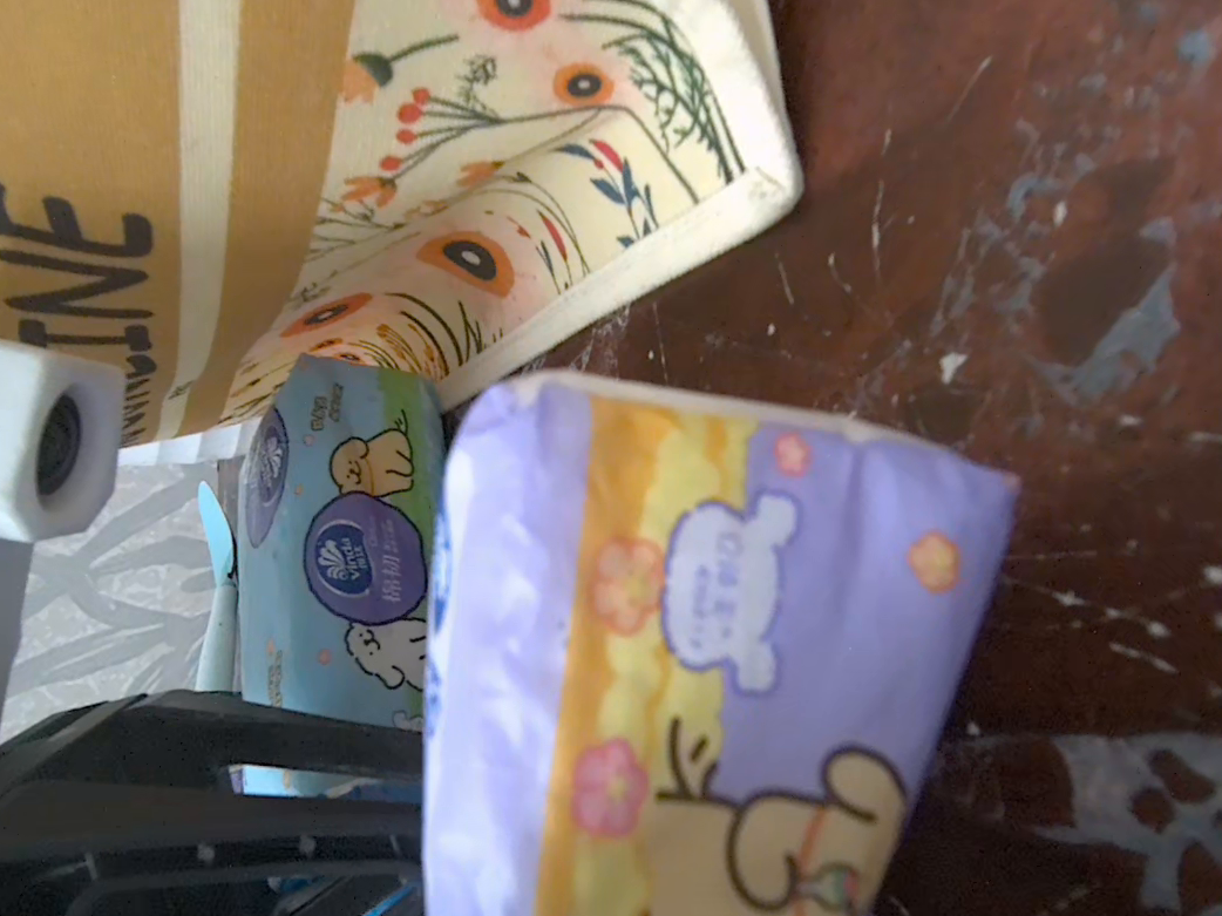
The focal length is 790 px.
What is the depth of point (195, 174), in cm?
15.8
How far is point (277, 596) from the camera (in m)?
0.248
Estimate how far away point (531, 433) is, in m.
0.067
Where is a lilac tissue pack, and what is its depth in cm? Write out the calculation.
Position in the image: (713, 585)
Opposite edges: (426, 790), (887, 864)
Span in the image = √((887 - 426)² + (864 - 790)²) = 467 px
True span ≈ 4.2 cm
Distance from the camera = focal length · true span / span in the image = 790 · 4.2 / 467 = 7.1 cm
